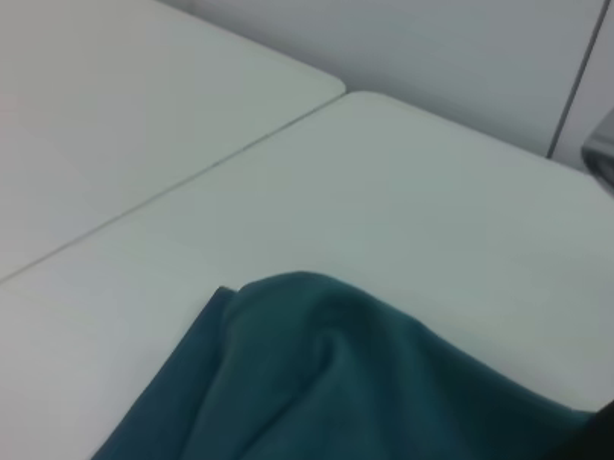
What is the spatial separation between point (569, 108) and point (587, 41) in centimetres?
5.8

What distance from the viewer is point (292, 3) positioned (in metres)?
0.900

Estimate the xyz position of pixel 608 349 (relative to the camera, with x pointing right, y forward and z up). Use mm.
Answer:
(186, 577, -74)

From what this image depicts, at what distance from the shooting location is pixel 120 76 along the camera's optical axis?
791 mm

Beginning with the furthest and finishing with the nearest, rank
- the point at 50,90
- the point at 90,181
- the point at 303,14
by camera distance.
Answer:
the point at 303,14 > the point at 50,90 > the point at 90,181

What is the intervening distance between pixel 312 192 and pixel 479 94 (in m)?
0.236

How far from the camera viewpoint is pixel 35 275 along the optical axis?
539mm

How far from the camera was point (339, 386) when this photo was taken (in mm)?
473

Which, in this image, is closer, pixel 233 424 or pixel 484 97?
pixel 233 424

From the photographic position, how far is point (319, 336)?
49.0 centimetres

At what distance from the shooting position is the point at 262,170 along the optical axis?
69.7 cm

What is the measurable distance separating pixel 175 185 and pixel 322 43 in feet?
1.002

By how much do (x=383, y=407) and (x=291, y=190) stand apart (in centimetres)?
24.4

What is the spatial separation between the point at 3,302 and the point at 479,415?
266 millimetres

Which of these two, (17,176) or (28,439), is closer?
(28,439)

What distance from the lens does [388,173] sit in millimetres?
728

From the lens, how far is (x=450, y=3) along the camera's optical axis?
0.822 metres

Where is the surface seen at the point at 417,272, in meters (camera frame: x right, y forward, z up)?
(0.073, 0.614, -0.028)

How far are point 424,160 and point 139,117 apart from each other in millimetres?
232

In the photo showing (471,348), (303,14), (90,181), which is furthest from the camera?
(303,14)

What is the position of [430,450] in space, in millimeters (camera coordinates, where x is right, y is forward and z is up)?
(61, 456, -109)

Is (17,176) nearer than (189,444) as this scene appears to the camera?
No

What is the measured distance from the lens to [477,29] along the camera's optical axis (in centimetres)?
81.8
